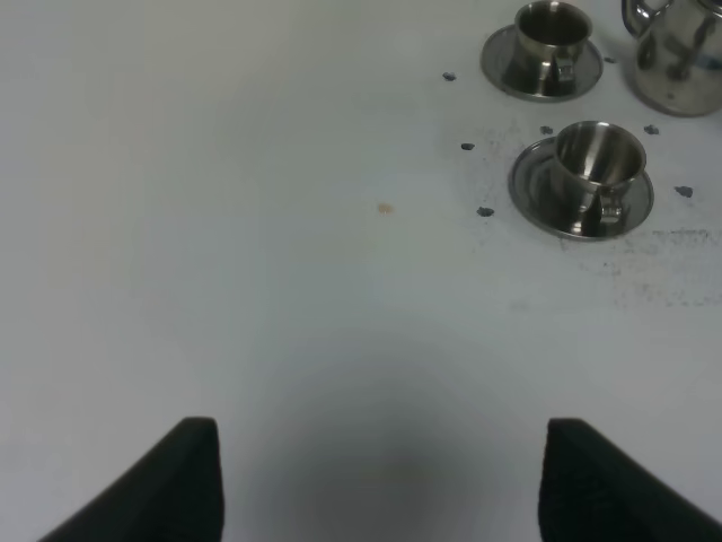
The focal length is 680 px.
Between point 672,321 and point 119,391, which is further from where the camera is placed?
point 672,321

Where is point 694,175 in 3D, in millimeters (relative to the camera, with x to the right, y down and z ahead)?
(231, -70, 488)

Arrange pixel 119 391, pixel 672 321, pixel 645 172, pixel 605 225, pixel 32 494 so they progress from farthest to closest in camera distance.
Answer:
pixel 645 172
pixel 605 225
pixel 672 321
pixel 119 391
pixel 32 494

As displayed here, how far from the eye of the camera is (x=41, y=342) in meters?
0.41

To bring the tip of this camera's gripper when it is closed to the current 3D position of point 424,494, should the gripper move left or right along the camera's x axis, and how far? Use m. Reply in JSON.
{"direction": "right", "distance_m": 0.027}

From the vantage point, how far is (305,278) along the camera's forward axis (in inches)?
17.20

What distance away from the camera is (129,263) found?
0.44 metres

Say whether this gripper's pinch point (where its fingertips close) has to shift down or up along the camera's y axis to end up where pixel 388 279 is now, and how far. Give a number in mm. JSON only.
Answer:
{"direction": "up", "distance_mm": 28}

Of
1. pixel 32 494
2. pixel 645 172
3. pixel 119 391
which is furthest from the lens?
pixel 645 172

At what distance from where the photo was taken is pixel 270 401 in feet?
1.28

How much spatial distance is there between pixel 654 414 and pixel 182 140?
365mm

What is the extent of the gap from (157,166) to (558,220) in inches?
11.07

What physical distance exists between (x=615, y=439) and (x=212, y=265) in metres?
0.26

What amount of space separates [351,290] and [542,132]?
0.20 m

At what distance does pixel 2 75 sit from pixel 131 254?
219 mm

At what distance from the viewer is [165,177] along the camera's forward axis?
483 mm

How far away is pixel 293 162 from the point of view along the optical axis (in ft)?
1.62

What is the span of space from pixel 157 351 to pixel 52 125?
0.710 ft

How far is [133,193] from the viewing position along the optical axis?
0.47 metres

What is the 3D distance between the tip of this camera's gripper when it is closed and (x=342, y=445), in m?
0.26

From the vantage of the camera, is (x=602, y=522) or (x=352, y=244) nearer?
(x=602, y=522)

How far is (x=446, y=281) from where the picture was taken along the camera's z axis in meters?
0.44

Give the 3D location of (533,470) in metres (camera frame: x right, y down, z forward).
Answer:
(0.089, 0.104, 0.368)

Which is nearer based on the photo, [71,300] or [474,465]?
[474,465]

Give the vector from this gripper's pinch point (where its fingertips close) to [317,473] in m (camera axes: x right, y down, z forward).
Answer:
(-0.030, 0.076, 0.243)

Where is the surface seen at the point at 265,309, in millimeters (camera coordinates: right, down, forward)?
(-63, 21, 423)

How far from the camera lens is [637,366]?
0.40 metres
